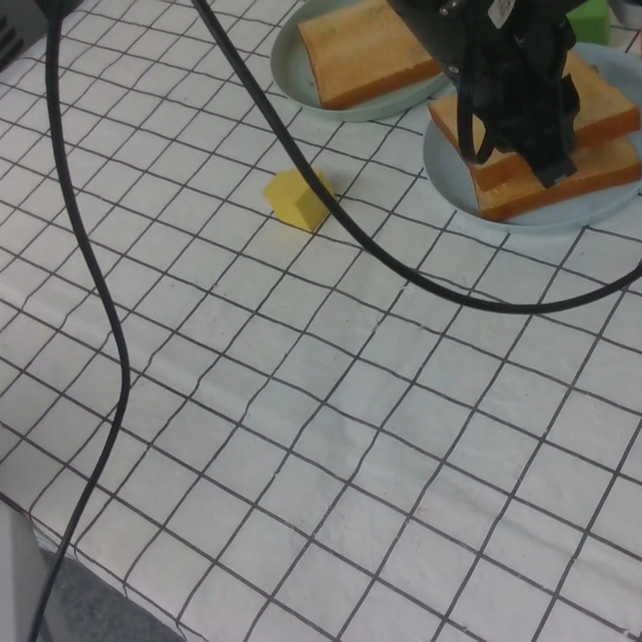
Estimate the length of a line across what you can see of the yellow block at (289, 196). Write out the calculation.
Real size ≈ 5.1 cm
Edge pixels: (274, 176), (315, 229)
Size in pixels = √((315 - 274)² + (229 - 176)²) = 67 px
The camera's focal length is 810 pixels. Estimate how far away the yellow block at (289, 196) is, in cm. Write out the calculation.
Depth = focal length · real size / size in pixels = 810 · 5.1 / 67 = 61.7 cm
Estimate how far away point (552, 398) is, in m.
0.509
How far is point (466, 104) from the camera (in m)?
0.443
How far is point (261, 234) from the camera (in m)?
0.656
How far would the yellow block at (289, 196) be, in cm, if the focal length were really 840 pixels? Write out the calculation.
Depth = focal length · real size / size in pixels = 840 · 5.1 / 67 = 63.9 cm
